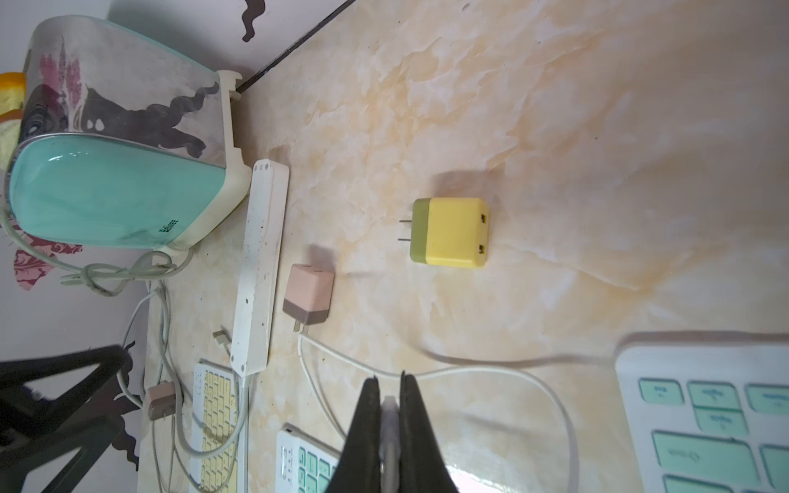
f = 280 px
> Compared to the pink charger block at (308, 291), is the wireless keyboard at (705, 396) more to the left or to the right in this photo?
right
> Hey, how would you shift the white power strip at (269, 173) so it ends up where the wireless keyboard at (705, 396) is? Use the camera's left/right, up/down and forward/back. Answer in inches. Positive means right and down and forward.
(10.7, 5.2, -7.3)
> Destination is the white power strip. Moving the yellow charger there: closer to the camera or farther from the camera?
farther
> Is the white power strip sitting left or right of the yellow charger in the photo?
left
